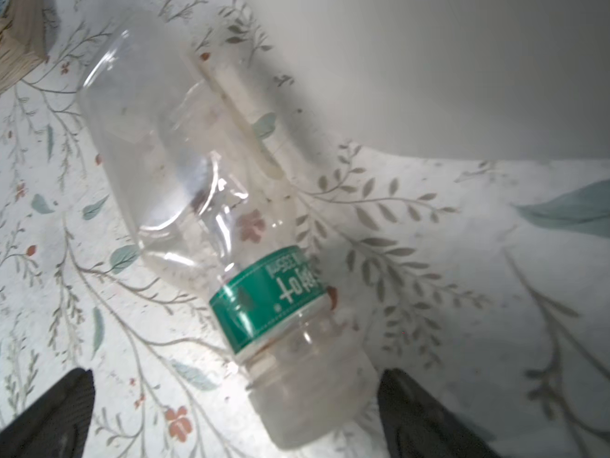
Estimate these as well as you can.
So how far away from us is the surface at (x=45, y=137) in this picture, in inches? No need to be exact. 8 in
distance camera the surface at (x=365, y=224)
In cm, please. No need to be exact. 14 cm
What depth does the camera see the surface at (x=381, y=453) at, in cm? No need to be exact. 13 cm
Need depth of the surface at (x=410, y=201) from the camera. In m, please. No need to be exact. 0.14 m
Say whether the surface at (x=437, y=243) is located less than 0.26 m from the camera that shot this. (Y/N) Y
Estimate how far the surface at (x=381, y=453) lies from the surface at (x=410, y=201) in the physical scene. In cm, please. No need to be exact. 9 cm
